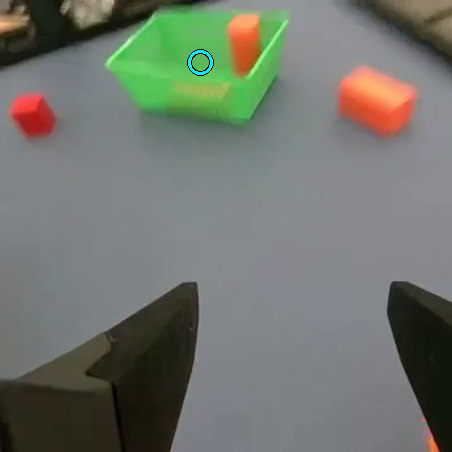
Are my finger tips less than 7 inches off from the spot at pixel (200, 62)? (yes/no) No
